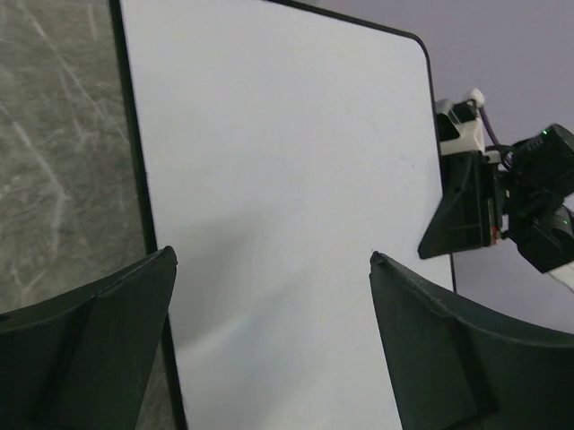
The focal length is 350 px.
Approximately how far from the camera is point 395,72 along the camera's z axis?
32.3 cm

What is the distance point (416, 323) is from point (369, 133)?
230 mm

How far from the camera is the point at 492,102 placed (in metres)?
0.701

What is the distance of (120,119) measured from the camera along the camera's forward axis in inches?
18.89

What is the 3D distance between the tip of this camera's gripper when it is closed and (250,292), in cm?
8.2

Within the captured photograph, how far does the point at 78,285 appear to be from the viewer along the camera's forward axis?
0.382 metres

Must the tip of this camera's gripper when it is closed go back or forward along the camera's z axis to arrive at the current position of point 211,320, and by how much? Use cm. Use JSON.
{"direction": "forward", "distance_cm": 5.8}

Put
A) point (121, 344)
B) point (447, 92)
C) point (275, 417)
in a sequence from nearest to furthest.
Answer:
1. point (121, 344)
2. point (275, 417)
3. point (447, 92)

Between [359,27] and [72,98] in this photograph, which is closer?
[359,27]

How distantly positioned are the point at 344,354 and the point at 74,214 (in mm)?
336

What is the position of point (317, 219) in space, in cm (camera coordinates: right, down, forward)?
(2.3, 0.1, 25.9)

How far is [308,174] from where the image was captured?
25.8 centimetres

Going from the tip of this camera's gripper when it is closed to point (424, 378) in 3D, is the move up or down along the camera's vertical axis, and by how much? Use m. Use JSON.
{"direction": "down", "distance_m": 0.024}

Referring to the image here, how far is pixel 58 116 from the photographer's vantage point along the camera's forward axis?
42.4 centimetres

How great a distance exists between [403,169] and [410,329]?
0.808 ft

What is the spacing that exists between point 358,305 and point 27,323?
0.786ft

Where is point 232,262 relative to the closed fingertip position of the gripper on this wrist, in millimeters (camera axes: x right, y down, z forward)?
(-27, 10, 68)

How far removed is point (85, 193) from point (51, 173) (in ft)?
0.133

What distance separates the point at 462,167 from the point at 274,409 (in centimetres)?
28.3

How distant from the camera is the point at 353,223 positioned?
0.924 feet

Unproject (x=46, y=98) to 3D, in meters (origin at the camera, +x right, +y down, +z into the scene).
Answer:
(-0.291, -0.145, 0.421)

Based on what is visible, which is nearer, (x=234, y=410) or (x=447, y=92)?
(x=234, y=410)

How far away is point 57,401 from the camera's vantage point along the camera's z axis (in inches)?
2.89

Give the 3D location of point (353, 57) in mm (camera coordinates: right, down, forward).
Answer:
(57, -134, 292)

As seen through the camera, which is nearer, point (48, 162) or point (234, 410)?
point (234, 410)

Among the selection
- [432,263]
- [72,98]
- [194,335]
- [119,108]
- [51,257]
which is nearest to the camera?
[194,335]

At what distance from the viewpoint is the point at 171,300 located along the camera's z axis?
19.4 cm
